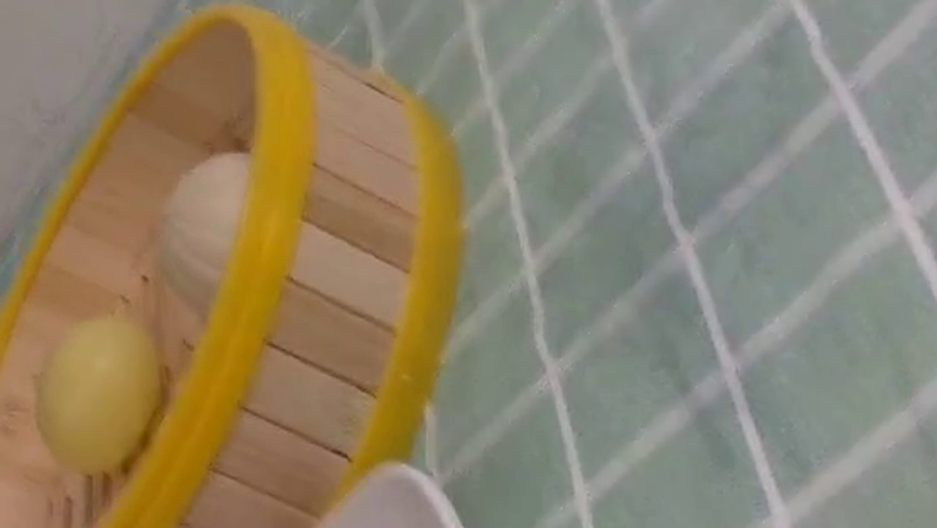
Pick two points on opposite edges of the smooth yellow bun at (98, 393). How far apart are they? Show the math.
Physical span ≈ 5.6 cm
Edges: (63, 464), (134, 322)
Span in the image = √((134 − 63)² + (464 − 322)²) = 159 px
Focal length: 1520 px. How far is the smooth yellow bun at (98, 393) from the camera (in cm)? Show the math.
Depth = focal length × physical span ÷ span in the image = 1520 × 5.6 ÷ 159 = 53.5 cm
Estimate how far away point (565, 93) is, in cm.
43.6
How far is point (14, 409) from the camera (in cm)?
60.3
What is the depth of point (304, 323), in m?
0.42
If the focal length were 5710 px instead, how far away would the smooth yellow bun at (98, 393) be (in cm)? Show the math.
Depth = focal length × physical span ÷ span in the image = 5710 × 5.6 ÷ 159 = 201.1 cm
